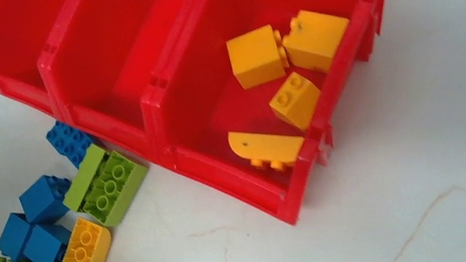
Does the yellow-orange lego at pixel (257, 52) stay within the width that fits between gripper fingers opened to 70 millimetres?
1: No 2: Yes
2: Yes
Consider the yellow-orange lego at pixel (257, 52). Is the red tray at pixel (110, 45) to its right or its left in the image?
1: right 2: left
2: left
